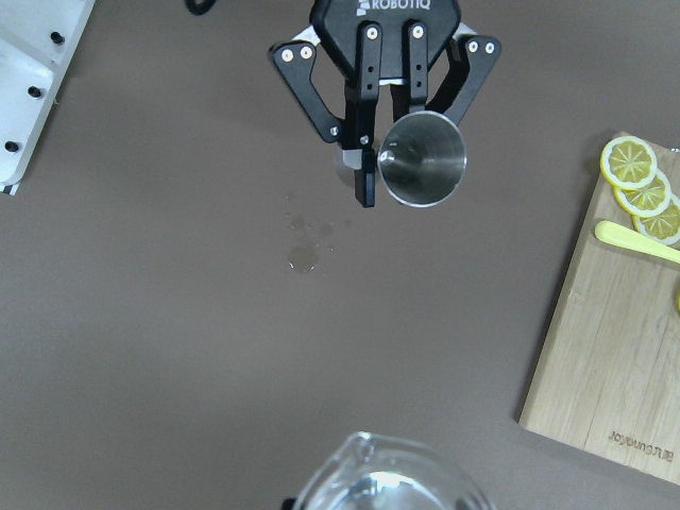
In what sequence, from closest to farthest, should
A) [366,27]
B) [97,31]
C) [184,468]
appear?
[366,27] < [184,468] < [97,31]

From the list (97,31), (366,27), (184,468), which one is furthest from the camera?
(97,31)

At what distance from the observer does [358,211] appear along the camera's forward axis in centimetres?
52.0

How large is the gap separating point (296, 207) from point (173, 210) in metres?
0.128

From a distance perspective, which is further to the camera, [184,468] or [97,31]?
[97,31]

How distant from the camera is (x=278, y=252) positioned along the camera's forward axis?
0.512 metres

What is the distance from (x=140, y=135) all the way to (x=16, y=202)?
143 mm

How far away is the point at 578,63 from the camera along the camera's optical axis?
54.5 centimetres

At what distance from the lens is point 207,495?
0.488 metres

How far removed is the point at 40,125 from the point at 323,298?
0.341 m

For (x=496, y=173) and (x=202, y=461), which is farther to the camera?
(x=496, y=173)

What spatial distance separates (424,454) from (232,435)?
7.71 inches

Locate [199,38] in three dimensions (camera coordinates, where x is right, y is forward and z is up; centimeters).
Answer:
(-15.2, 52.7, 23.0)

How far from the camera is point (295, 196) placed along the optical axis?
518mm

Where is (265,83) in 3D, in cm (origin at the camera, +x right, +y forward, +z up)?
(-8.2, 52.6, 18.2)

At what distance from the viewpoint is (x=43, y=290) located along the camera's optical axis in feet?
1.632

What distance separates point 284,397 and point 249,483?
0.298 feet

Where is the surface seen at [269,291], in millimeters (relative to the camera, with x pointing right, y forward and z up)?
(-75, 508, -40)

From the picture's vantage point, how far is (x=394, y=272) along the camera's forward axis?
1.693ft

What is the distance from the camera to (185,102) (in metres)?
0.520

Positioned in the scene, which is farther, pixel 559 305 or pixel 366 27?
pixel 559 305

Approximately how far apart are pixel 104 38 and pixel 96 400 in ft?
1.235

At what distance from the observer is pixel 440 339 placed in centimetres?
51.2
